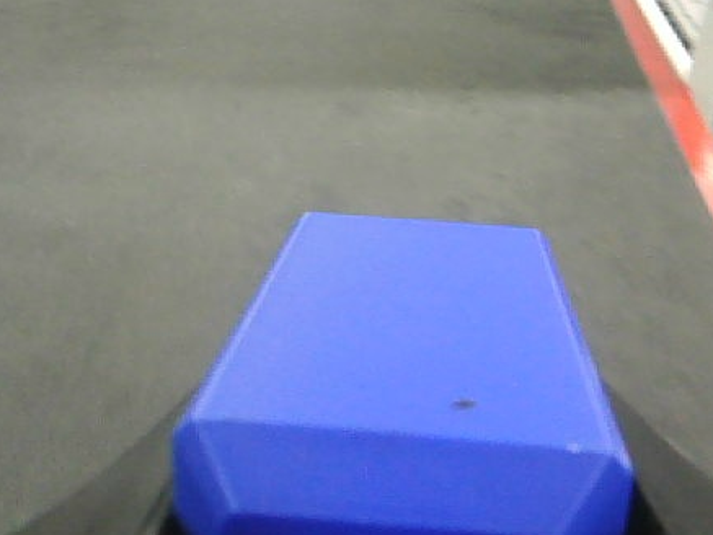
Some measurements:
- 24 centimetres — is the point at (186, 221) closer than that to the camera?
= No.
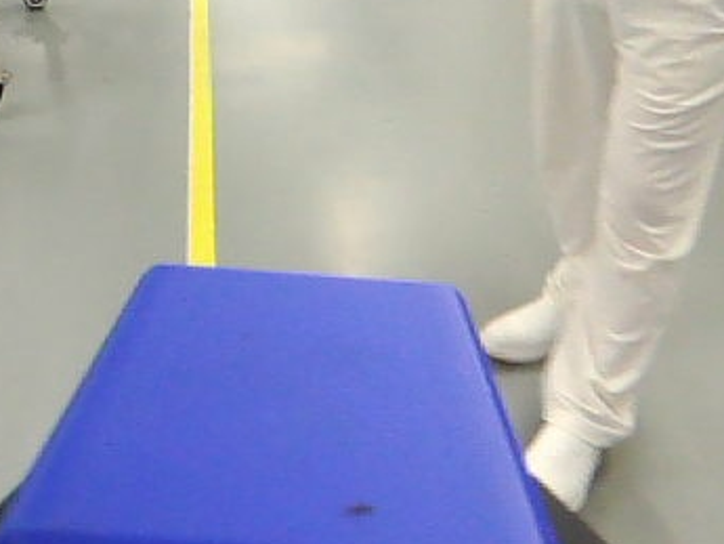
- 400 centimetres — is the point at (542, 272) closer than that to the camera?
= Yes.
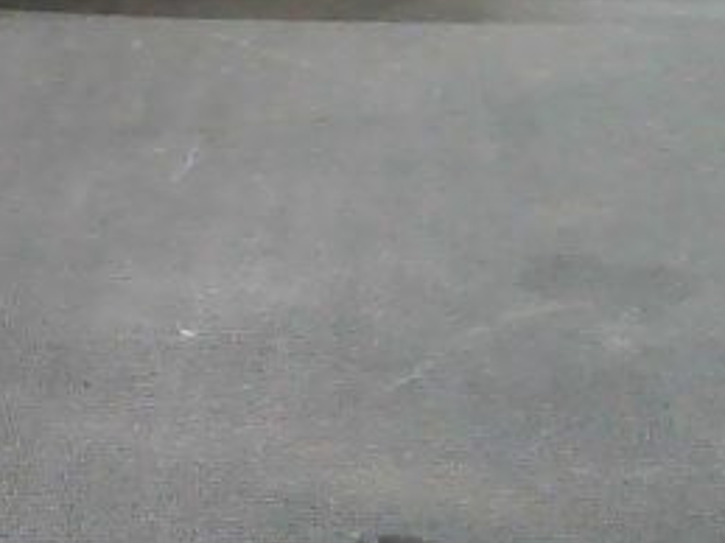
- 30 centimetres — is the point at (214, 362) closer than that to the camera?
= No.
